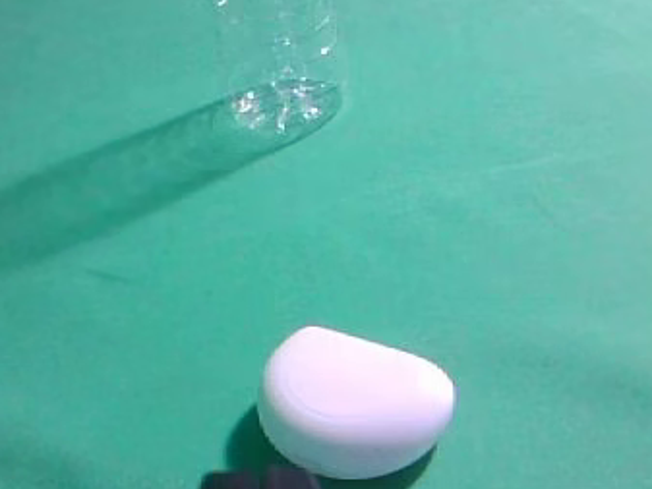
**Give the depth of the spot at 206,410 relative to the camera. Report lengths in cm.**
31.6 cm.

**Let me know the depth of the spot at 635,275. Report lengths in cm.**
33.0 cm.

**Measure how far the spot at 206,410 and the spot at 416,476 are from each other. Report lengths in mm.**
75 mm.

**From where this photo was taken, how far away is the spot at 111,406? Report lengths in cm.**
32.3 cm.

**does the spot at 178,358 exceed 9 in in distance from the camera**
Yes.

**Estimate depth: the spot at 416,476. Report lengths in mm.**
285 mm.

